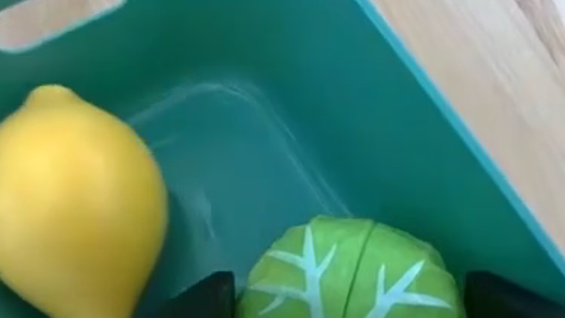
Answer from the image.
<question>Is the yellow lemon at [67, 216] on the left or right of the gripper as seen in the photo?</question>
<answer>left</answer>
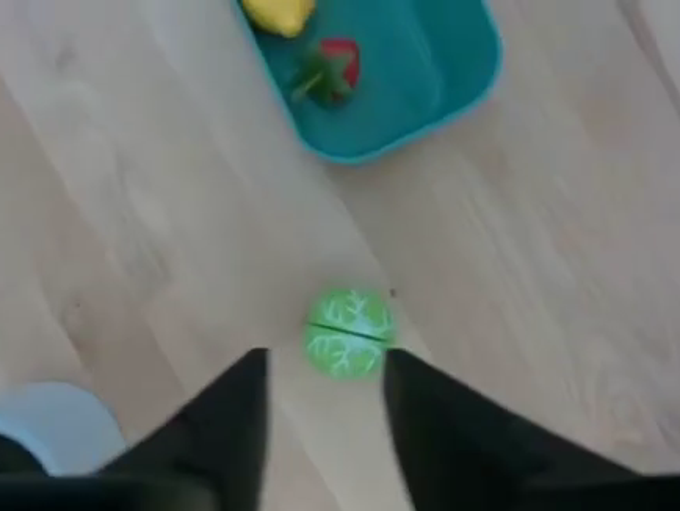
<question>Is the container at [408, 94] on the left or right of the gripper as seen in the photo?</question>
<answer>right</answer>
